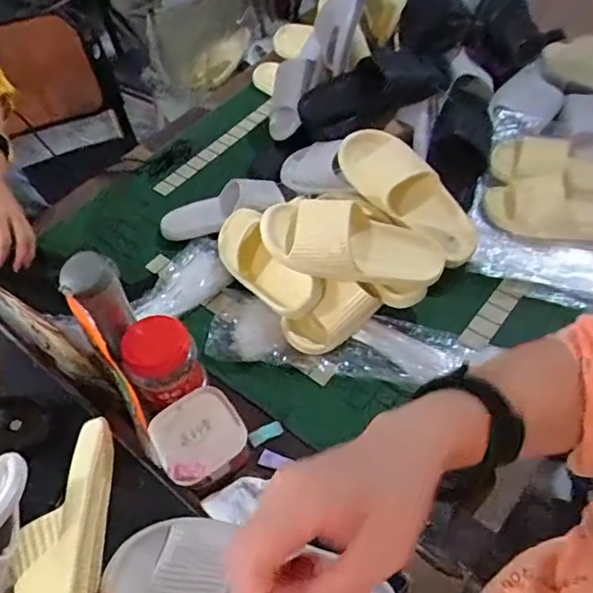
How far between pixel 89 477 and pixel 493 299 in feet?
2.074

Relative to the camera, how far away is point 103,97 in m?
1.588

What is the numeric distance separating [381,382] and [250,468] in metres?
0.216

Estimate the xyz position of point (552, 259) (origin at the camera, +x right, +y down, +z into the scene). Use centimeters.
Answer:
(40.7, -5.8, 89.3)

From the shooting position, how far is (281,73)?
127.8 centimetres

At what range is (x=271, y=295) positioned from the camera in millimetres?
849

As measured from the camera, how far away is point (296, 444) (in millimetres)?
760

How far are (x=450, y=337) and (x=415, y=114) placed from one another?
0.445 metres

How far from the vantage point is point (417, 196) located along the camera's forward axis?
888mm

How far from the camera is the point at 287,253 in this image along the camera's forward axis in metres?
0.807

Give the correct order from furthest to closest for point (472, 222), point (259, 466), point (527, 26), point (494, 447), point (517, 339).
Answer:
point (527, 26)
point (472, 222)
point (517, 339)
point (259, 466)
point (494, 447)

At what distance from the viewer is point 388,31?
112.5 cm

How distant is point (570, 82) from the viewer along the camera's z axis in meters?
1.051

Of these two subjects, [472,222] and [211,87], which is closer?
[472,222]

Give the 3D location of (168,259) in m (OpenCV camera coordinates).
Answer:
(-0.226, -0.065, 0.990)

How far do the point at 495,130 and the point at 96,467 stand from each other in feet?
2.866

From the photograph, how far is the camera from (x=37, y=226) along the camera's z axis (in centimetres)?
110.5

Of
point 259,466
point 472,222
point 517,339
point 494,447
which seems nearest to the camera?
point 494,447

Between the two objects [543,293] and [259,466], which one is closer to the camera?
[259,466]

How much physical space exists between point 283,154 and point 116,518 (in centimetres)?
75.6

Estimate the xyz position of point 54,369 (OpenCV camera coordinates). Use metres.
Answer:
(-0.325, 0.098, 0.756)

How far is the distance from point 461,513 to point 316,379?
0.473m
